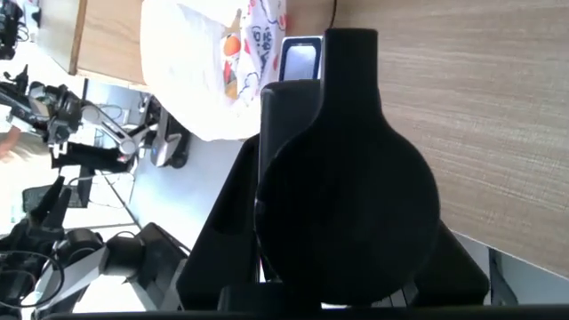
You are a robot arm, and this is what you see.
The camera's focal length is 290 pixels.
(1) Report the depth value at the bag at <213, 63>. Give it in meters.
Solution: 0.64 m
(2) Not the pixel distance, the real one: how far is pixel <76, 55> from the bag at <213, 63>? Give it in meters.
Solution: 0.44 m
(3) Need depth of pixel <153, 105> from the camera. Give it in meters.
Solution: 2.29 m
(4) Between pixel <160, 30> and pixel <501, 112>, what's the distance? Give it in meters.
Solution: 0.57 m
